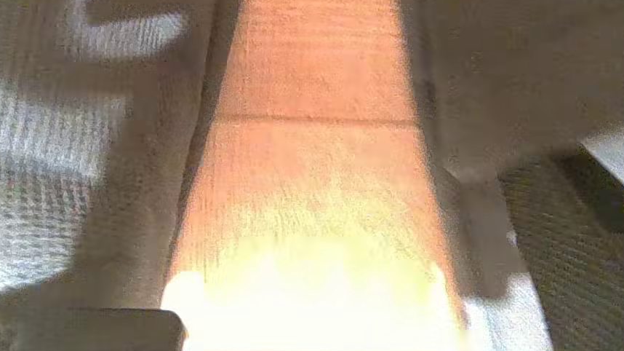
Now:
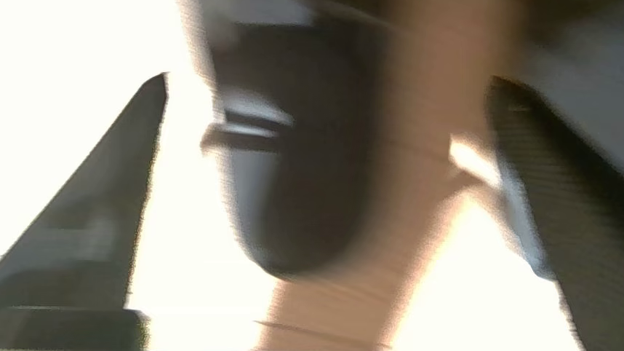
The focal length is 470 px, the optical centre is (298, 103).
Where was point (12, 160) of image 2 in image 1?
out of view
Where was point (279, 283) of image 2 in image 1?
out of view
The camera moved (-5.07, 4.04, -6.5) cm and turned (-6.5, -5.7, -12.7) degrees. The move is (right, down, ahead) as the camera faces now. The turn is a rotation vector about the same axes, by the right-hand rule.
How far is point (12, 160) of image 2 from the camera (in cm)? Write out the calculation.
In image 1: out of view, so can't triangulate
Depth by eye ≈ 22.8 cm
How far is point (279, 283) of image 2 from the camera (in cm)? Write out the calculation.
In image 1: out of view, so can't triangulate
Depth by eye ≈ 23.8 cm
